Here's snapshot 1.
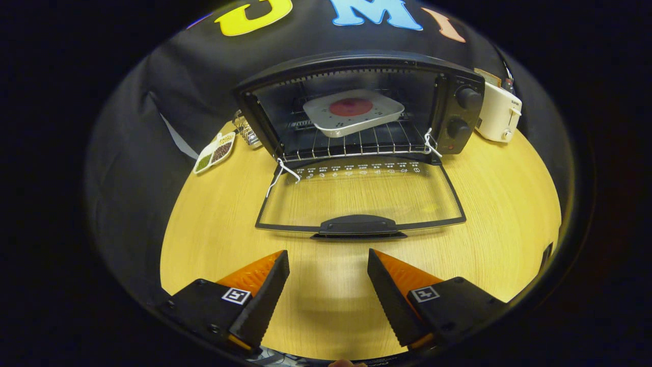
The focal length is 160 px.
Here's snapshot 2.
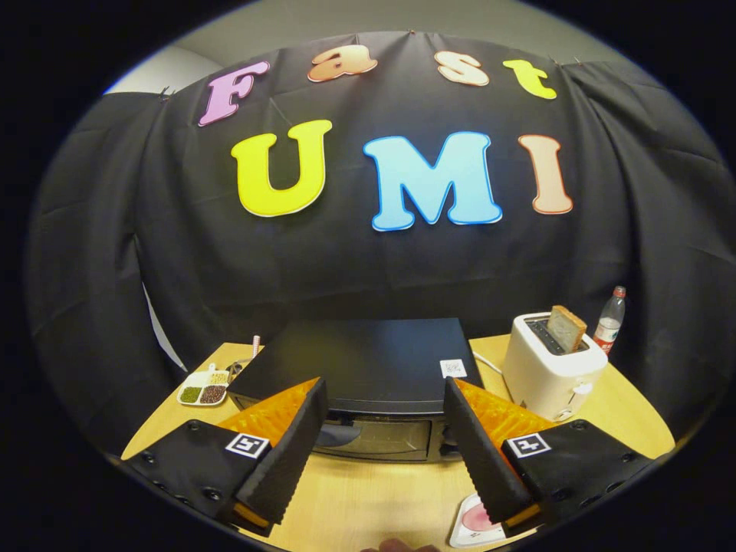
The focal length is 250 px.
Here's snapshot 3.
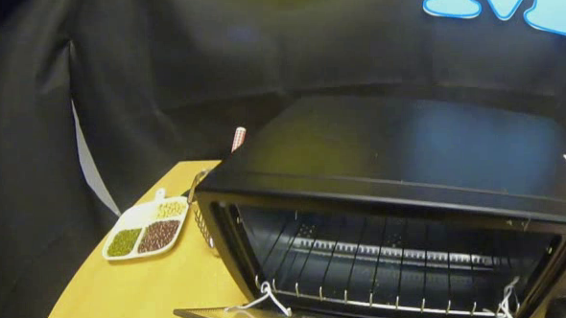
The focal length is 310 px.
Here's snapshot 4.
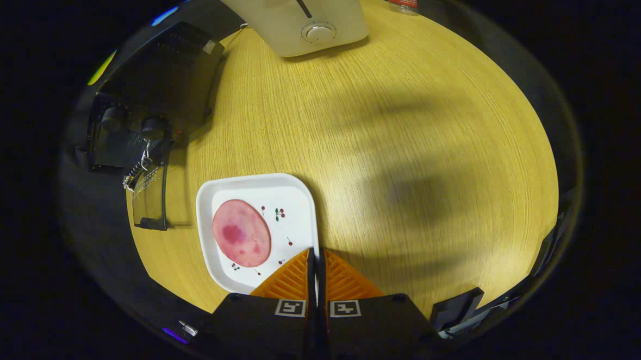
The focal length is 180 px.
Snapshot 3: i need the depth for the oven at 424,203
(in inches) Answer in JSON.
{"estimate_in": 6.1}
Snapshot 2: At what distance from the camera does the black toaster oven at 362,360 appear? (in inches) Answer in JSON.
{"estimate_in": 12.4}
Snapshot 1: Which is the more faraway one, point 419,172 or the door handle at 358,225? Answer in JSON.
{"estimate": "point 419,172"}
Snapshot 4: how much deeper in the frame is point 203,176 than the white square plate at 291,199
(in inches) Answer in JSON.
{"estimate_in": 1.5}
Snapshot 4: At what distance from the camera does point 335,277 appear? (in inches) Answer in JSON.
{"estimate_in": 3.9}
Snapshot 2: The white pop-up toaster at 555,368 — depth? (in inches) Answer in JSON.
{"estimate_in": 9.8}
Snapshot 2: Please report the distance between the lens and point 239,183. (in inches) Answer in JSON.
{"estimate_in": 24.2}
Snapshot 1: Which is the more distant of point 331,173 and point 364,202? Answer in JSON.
{"estimate": "point 331,173"}
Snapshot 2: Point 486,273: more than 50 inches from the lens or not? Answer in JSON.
{"estimate": false}
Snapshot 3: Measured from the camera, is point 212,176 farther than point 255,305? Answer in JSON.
{"estimate": false}
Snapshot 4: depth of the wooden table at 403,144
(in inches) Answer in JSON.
{"estimate_in": 5.1}
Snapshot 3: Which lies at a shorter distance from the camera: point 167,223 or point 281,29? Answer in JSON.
{"estimate": "point 167,223"}
